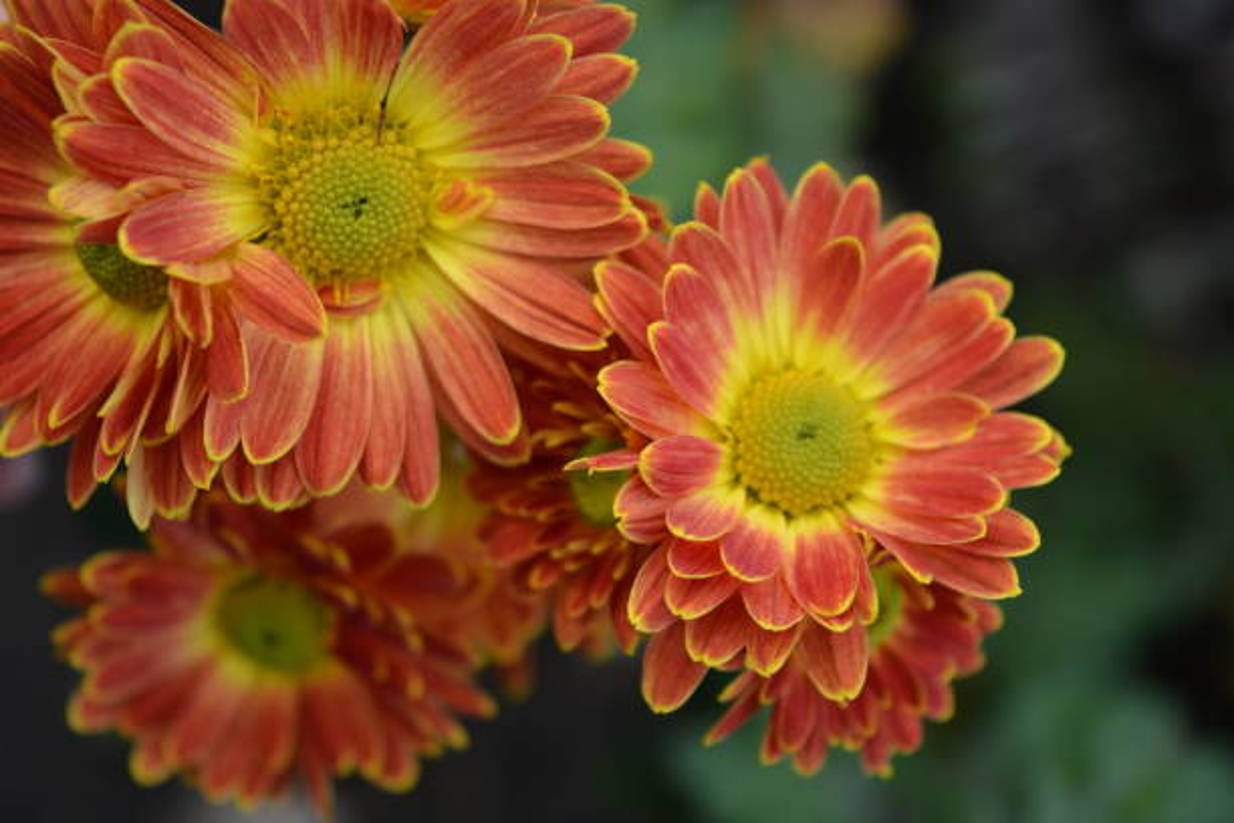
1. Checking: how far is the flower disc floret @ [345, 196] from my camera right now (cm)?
I'd say 19 cm.
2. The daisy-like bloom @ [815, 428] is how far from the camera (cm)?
20 cm or so.
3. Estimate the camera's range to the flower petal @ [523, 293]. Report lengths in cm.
It's about 19 cm away.
